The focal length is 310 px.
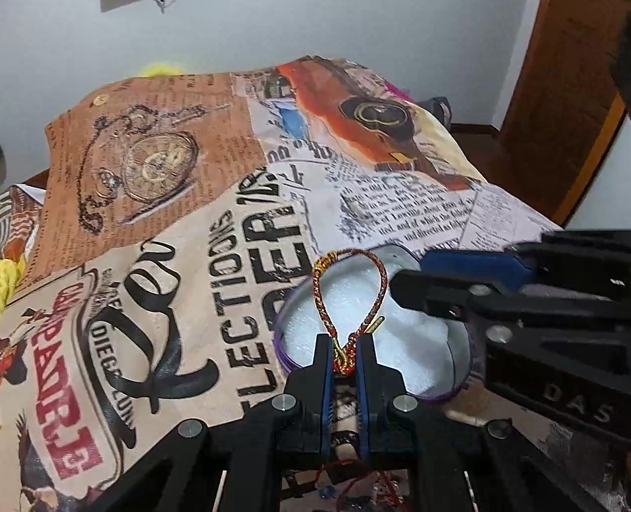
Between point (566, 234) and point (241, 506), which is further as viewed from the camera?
point (566, 234)

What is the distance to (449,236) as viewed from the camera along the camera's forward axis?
0.234 metres

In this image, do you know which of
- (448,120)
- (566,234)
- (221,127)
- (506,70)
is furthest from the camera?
(506,70)

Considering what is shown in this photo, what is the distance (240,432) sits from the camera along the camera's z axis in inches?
2.57

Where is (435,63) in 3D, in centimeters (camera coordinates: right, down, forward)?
(63.1, -107.6, 135.3)

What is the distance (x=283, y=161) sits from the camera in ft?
1.150

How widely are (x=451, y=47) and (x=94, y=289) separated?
6.054 ft

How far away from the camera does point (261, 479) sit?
5.0 centimetres

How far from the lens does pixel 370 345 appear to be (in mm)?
108

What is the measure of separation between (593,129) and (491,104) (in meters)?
0.787

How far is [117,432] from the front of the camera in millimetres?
135

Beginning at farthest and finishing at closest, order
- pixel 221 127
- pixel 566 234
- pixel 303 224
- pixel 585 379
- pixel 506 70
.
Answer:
pixel 506 70 → pixel 221 127 → pixel 303 224 → pixel 566 234 → pixel 585 379

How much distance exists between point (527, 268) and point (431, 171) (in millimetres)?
418

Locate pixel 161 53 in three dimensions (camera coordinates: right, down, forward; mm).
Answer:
(-641, -810, 918)

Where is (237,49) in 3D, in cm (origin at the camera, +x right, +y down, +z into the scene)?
(-34.7, -85.9, 103.6)

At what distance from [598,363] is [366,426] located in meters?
0.064

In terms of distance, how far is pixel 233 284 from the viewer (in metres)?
0.188

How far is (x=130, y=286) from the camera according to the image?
203 millimetres

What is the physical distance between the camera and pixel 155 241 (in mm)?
255

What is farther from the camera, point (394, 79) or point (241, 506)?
point (394, 79)

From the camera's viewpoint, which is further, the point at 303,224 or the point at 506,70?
the point at 506,70

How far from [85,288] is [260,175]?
0.234m

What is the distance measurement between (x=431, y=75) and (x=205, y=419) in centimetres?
181.3
